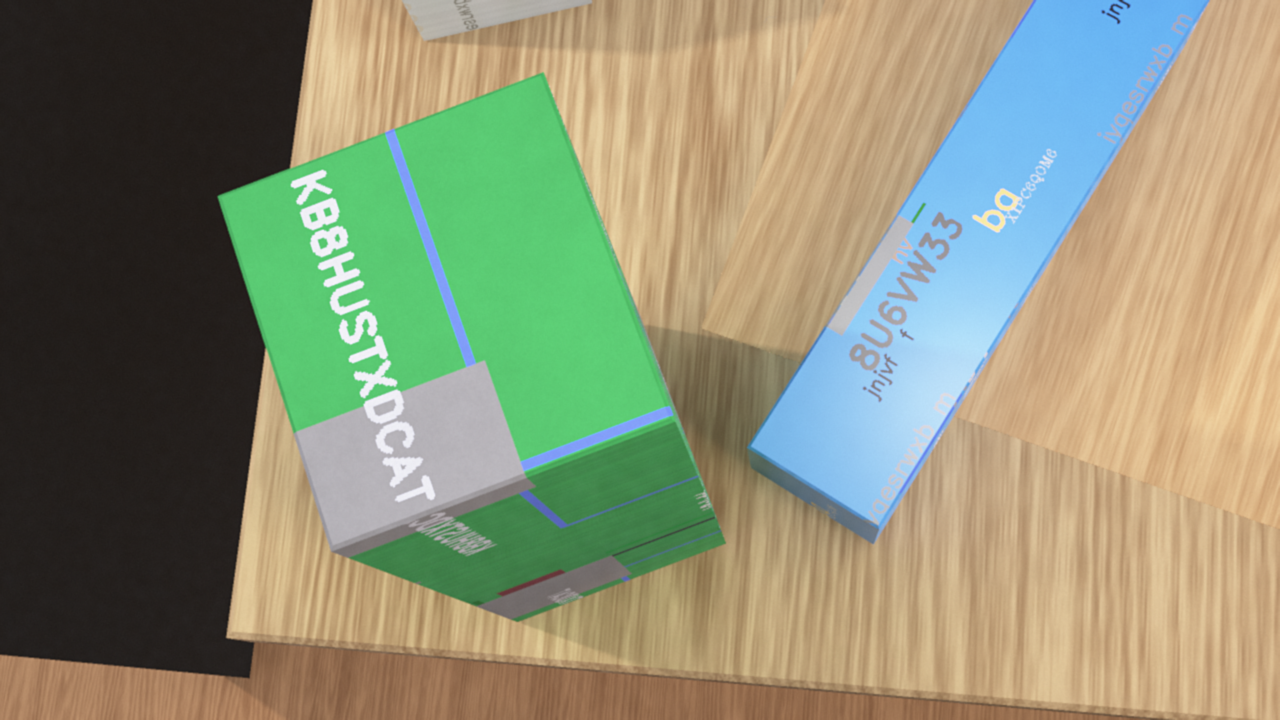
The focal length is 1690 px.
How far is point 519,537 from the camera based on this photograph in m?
0.358

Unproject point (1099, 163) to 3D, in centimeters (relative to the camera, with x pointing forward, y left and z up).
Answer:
(47.0, -12.8, 5.5)

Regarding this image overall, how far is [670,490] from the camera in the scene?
0.369 m

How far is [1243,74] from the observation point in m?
0.512

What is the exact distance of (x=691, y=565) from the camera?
0.496 metres

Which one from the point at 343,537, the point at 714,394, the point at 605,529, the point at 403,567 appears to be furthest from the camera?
the point at 714,394

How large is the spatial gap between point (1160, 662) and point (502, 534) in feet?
0.736

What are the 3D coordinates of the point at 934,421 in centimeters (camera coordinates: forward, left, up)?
(45.9, -8.0, -1.7)

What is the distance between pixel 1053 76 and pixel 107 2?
23.97 inches

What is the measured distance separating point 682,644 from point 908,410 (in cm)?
9.7

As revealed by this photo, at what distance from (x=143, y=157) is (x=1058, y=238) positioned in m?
0.655

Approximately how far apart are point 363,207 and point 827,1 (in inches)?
10.09

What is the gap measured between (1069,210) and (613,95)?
5.79 inches

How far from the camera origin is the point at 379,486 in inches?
11.88

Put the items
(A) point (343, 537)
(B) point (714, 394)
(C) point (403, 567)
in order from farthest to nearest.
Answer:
(B) point (714, 394) > (C) point (403, 567) > (A) point (343, 537)

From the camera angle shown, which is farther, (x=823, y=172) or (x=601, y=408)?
(x=823, y=172)

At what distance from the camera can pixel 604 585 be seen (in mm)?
487

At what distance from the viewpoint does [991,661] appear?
48.2 centimetres

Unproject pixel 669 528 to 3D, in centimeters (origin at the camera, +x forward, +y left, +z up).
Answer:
(42.4, -0.7, -4.2)

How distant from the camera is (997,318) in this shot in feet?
1.520

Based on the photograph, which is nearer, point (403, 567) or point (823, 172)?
point (403, 567)

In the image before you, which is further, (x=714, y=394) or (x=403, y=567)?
(x=714, y=394)

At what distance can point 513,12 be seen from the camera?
0.531 meters
